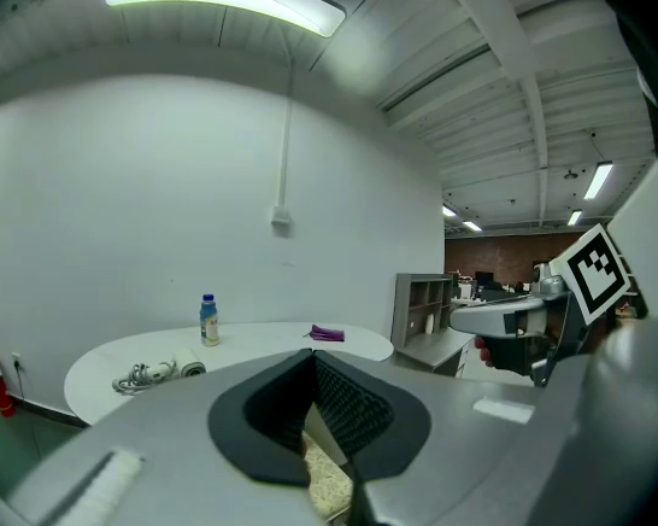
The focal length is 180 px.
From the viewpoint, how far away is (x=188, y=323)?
704 mm

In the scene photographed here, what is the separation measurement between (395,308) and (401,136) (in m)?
1.773

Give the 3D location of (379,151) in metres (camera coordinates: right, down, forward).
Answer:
(0.459, -0.988, 1.460)

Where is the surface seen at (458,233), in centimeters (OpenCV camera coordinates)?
(394.6, -88.7, 495.4)

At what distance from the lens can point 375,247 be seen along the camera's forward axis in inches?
54.83

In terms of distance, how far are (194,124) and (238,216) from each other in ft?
1.925

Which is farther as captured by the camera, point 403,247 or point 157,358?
point 403,247

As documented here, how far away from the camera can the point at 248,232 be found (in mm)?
875

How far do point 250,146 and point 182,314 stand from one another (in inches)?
37.71

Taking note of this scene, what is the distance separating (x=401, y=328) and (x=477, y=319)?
1.495 metres

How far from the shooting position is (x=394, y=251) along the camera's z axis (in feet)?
5.026

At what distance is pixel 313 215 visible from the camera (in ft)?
3.575

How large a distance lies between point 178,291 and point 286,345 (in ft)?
1.861

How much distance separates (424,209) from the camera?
186.5cm

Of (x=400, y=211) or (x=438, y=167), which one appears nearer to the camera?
(x=400, y=211)

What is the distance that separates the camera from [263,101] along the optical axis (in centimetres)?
88.4

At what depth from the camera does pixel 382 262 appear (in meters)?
1.445

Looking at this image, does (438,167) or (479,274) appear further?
(479,274)

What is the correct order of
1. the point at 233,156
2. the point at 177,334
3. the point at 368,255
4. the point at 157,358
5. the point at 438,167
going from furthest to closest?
1. the point at 438,167
2. the point at 368,255
3. the point at 233,156
4. the point at 177,334
5. the point at 157,358

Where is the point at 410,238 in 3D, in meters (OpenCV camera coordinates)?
(0.780, -0.235, 1.678)

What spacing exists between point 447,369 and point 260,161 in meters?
2.312

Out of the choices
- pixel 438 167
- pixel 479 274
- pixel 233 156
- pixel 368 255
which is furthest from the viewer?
pixel 479 274

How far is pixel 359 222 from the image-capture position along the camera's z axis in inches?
51.24
